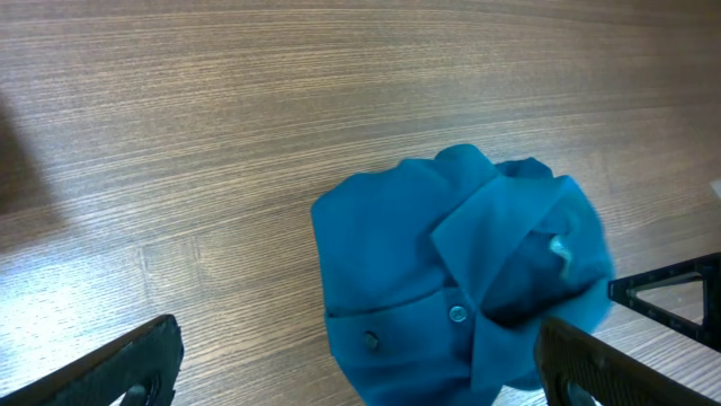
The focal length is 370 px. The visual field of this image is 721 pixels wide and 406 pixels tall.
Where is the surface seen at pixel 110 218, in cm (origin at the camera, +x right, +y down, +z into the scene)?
(-18.0, 1.0, 26.1)

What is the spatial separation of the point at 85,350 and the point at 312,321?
15.5 centimetres

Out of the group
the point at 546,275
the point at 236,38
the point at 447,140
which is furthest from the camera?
the point at 447,140

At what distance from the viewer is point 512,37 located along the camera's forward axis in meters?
0.42

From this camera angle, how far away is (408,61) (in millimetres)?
366

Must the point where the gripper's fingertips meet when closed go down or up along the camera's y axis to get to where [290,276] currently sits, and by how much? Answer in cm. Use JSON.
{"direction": "down", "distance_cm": 2.4}

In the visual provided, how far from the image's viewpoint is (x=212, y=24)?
0.31 m

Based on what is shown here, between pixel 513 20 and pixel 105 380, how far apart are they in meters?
0.49

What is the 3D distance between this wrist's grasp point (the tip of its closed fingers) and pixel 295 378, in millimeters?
216

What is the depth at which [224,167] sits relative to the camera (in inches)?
11.51

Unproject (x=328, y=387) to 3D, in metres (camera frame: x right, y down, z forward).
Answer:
(-0.026, 0.144, 0.286)

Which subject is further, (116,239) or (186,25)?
(186,25)

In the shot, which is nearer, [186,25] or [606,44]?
[186,25]

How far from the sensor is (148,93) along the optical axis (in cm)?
28.4

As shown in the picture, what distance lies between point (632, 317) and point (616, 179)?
0.16 meters

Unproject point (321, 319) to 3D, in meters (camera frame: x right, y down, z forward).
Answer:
(-0.032, 0.093, 0.294)

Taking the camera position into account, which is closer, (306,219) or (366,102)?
(306,219)

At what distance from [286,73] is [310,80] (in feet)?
0.07

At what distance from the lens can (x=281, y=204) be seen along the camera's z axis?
301 millimetres

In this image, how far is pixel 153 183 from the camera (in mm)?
274

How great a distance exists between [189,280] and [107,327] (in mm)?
59

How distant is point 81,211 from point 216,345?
0.14 metres

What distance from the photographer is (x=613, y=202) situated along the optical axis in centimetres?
42.0

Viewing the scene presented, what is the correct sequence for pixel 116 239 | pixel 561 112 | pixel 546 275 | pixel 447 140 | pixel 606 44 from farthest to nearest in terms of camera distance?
pixel 606 44, pixel 561 112, pixel 447 140, pixel 546 275, pixel 116 239

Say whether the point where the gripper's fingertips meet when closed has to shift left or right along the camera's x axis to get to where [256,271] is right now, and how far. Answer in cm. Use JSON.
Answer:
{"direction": "left", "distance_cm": 8.1}

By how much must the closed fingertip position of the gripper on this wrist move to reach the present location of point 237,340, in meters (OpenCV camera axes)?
(-0.092, 0.068, 0.177)

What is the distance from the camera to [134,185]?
270 mm
